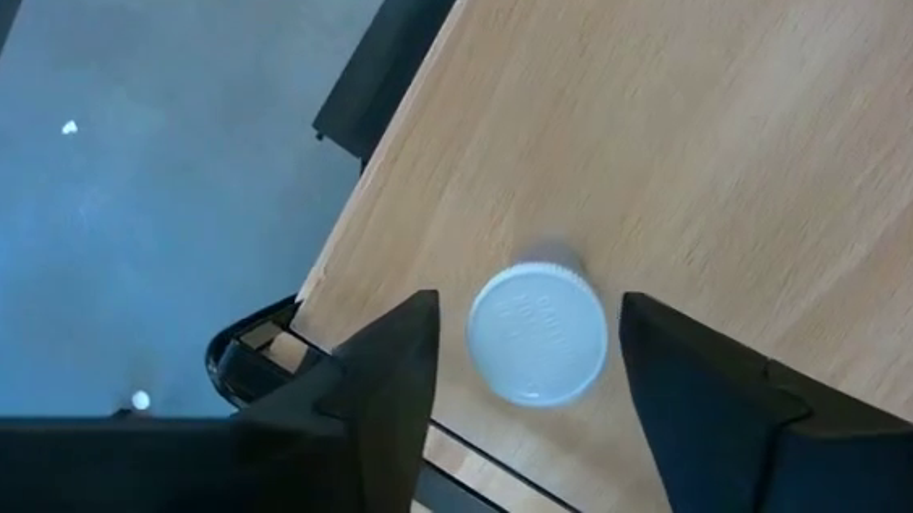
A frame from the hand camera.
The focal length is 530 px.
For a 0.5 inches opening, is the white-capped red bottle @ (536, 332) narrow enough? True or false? false
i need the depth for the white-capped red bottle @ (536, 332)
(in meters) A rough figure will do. 0.09
